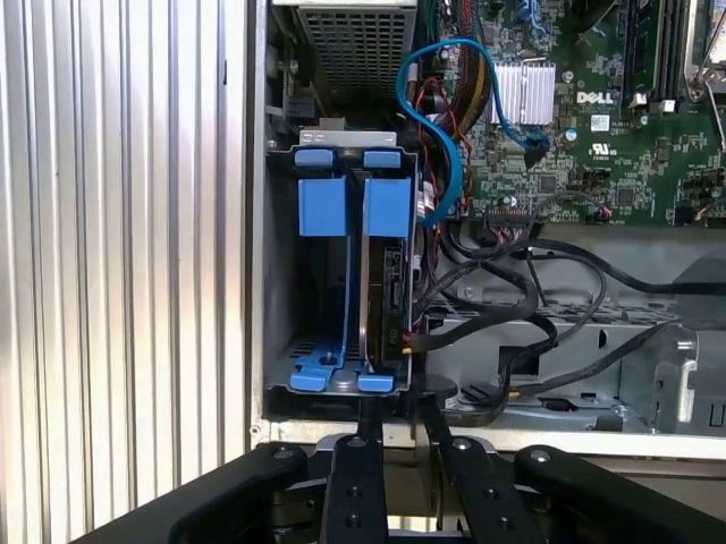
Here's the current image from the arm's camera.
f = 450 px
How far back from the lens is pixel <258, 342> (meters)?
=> 0.200
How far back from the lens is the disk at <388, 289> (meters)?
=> 0.212
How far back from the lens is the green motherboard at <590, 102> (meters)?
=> 0.328
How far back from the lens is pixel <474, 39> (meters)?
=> 0.255
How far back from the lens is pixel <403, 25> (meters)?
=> 0.204
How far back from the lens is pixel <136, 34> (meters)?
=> 0.351
